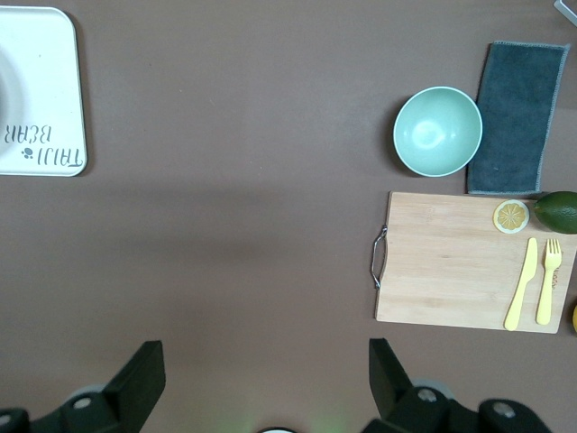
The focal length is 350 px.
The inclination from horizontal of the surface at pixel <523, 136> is 2 degrees.
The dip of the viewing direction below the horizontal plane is 78 degrees.
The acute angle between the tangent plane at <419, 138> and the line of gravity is 86 degrees.
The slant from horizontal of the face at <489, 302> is 1 degree.
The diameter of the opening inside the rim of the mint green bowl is 4.8 inches.
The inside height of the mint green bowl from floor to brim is 1.4 inches.
